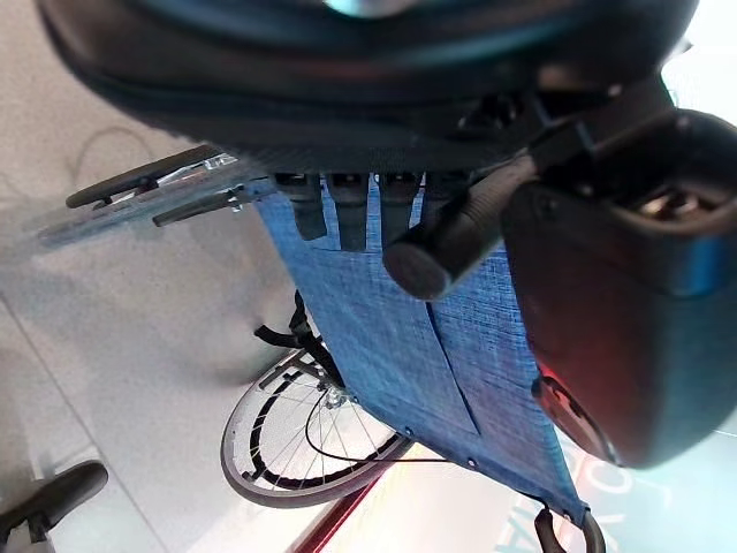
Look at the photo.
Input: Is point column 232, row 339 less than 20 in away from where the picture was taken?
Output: no
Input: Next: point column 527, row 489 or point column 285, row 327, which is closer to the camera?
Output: The nearer one is point column 527, row 489.
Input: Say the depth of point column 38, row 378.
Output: It's 23.4 in away.
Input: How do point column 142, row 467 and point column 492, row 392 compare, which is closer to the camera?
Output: point column 492, row 392
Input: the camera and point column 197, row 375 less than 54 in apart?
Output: yes
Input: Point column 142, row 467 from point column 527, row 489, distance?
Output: Approximately 29.4 in.
